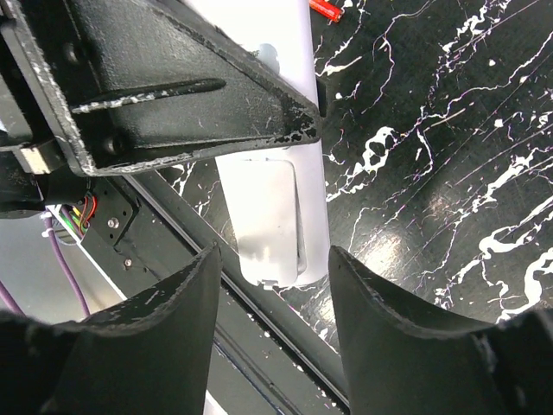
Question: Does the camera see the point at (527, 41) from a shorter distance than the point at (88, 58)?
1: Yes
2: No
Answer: 2

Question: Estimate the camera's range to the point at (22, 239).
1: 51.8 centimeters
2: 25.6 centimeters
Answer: 1

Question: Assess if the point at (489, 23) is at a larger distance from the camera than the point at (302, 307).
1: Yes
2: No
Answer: 2

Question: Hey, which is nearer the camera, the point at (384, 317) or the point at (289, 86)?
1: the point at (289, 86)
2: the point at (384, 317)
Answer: 2

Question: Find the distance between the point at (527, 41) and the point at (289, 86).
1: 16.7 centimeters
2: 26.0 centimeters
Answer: 2

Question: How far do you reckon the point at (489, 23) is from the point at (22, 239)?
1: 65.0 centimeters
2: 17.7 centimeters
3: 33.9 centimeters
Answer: 1

